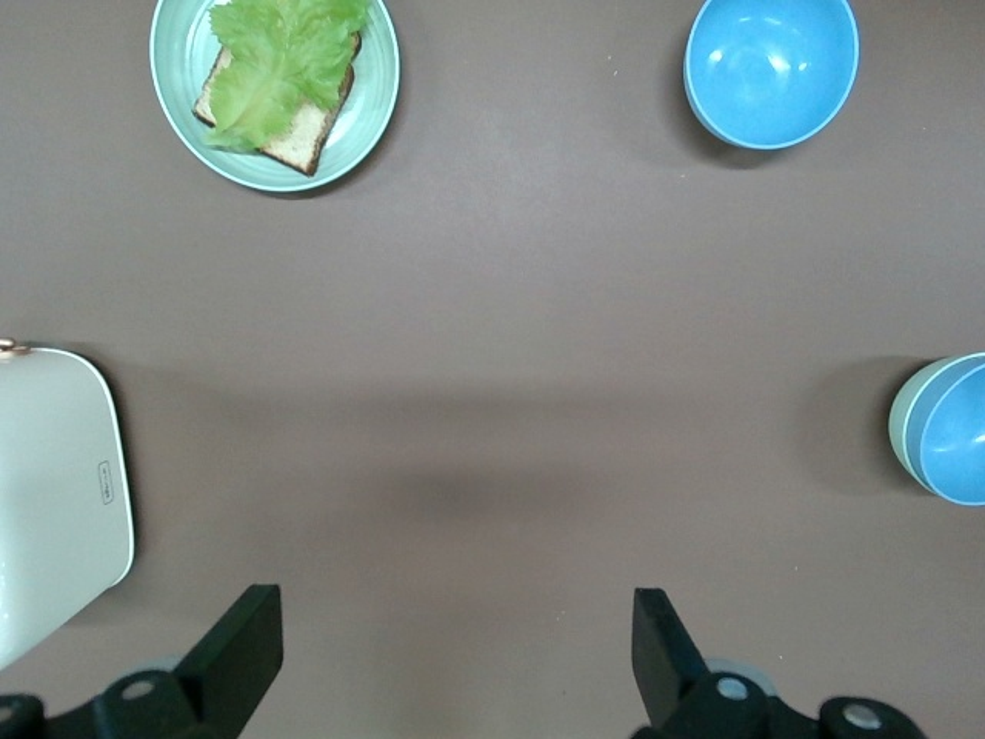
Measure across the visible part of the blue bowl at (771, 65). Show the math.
Physical size ~ 13.0 cm
Edges: (685, 74), (854, 74)
Size in pixels = 854 - 685 = 169 px
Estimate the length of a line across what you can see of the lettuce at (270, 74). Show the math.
Physical size ~ 9.8 cm
Edges: (217, 74), (343, 74)
Size in pixels = 343 - 217 = 126 px
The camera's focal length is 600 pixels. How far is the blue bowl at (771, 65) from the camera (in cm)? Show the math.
Depth = focal length * physical size / size in pixels = 600 * 13.0 / 169 = 46.2 cm
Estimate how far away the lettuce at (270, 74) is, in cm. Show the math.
Depth = focal length * physical size / size in pixels = 600 * 9.8 / 126 = 46.7 cm
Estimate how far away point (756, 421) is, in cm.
56.2
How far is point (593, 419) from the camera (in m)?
0.56
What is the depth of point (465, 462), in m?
0.56
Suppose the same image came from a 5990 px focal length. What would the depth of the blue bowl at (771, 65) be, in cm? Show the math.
Depth = focal length * physical size / size in pixels = 5990 * 13.0 / 169 = 460.8 cm
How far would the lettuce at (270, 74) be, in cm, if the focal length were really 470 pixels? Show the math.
Depth = focal length * physical size / size in pixels = 470 * 9.8 / 126 = 36.6 cm
